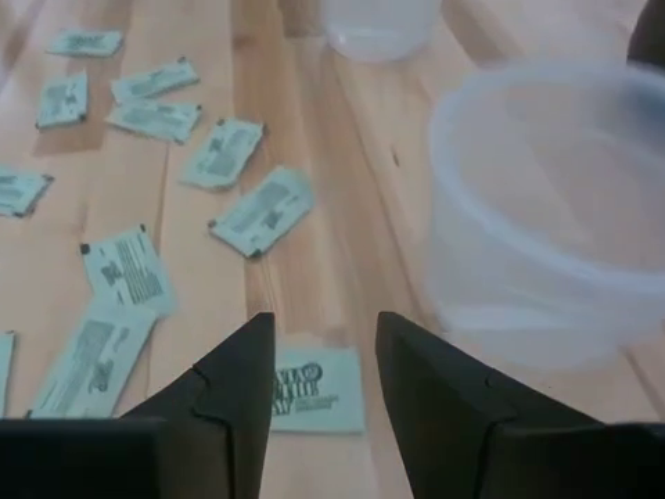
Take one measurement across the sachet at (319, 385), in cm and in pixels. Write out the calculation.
Actual size ≈ 3.6 cm
Opposite edges: (317, 432), (322, 347)
Size in the image = √((322 − 317)² + (432 − 347)²) = 85 px
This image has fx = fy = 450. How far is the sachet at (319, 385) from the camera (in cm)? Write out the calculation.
Distance from the camera = focal length × actual size / size in the image = 450 × 3.6 / 85 = 19.1 cm
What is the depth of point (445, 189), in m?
0.14
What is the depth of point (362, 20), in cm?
30.8
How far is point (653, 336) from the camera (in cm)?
19.1
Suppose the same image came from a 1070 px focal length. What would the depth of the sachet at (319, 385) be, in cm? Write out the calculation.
Distance from the camera = focal length × actual size / size in the image = 1070 × 3.6 / 85 = 45.3 cm
